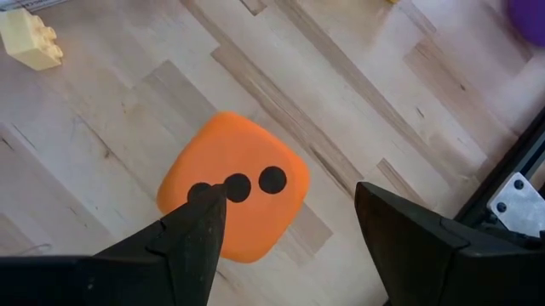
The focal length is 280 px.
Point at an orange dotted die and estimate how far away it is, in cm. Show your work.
Pixel: (235, 156)
Edge pixels: (184, 148), (288, 225)
Size in the image = √((288 - 184)² + (225 - 148)²) = 129 px
Actual size ≈ 7.8 cm
Depth = focal length · actual size / size in the image = 280 · 7.8 / 129 = 16.9 cm
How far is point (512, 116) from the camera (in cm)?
29.9
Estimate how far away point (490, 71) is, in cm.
30.0
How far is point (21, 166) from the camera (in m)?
0.221
